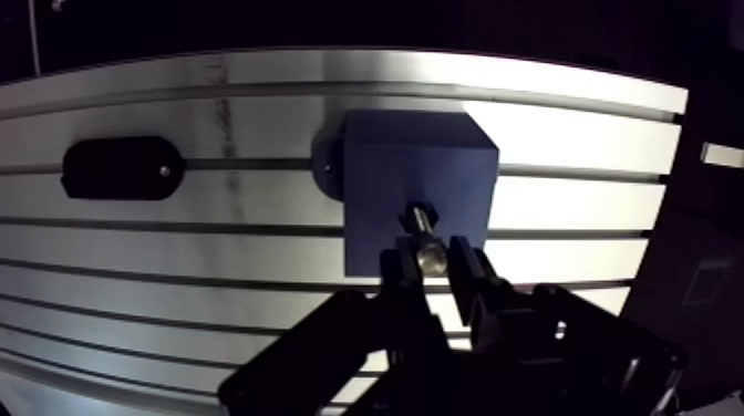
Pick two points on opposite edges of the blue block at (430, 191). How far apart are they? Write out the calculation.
True span ~ 7.3 cm
Opposite edges: (343, 193), (491, 191)
Apparent span = sqrt((491 - 343)**2 + (193 - 191)**2) = 148 px
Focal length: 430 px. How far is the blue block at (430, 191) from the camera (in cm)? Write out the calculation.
Depth = focal length * true span / apparent span = 430 * 7.3 / 148 = 21.2 cm
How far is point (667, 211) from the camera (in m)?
1.31
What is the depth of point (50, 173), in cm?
27.8
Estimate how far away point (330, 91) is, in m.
0.25
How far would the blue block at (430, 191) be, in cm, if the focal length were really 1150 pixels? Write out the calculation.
Depth = focal length * true span / apparent span = 1150 * 7.3 / 148 = 56.7 cm
